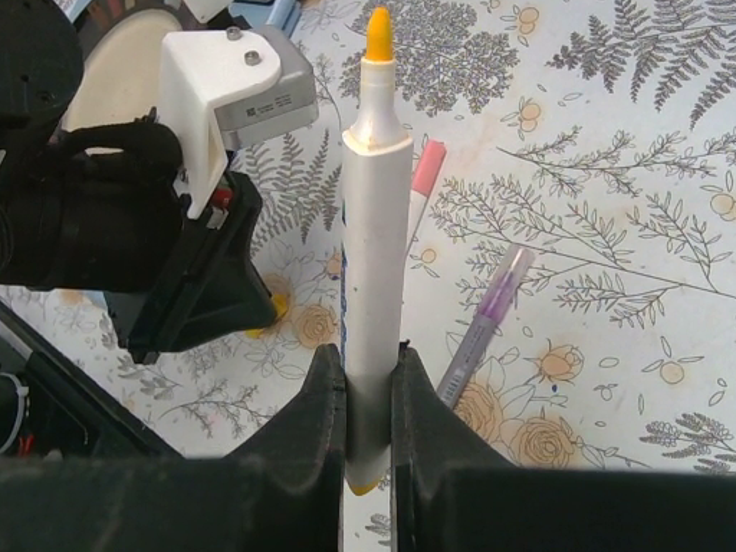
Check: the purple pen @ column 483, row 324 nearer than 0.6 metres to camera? Yes
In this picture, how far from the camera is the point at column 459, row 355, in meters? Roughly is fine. Roughly 0.28 metres
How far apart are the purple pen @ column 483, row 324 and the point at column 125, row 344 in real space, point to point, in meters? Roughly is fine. Roughly 0.17 metres
